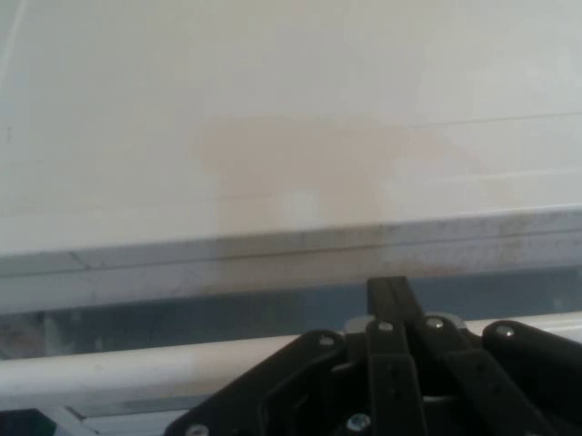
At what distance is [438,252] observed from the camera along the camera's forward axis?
25.3 centimetres

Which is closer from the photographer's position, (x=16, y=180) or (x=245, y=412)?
(x=245, y=412)

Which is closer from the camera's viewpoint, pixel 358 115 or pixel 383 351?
pixel 383 351

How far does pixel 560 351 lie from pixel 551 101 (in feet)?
0.60

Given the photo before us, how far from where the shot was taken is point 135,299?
26.5 centimetres

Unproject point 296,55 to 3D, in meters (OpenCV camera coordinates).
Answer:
(0.003, -0.088, 0.300)

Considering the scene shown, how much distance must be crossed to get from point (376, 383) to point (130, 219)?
16.2 cm

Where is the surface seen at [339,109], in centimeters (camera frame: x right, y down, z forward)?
(2.4, -5.4, 27.6)

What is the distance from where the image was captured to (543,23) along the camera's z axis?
0.31 meters

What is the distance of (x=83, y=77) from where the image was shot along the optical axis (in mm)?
294

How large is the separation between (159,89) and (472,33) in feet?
0.57

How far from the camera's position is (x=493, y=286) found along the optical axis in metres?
0.28

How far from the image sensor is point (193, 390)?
224 millimetres

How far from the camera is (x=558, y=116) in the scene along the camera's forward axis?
0.27 meters

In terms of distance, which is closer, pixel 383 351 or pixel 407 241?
pixel 383 351

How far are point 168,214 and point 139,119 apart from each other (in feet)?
0.20

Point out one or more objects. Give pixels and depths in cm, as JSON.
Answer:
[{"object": "handle", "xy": [136, 368], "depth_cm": 22.0}]

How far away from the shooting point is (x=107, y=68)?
0.979ft
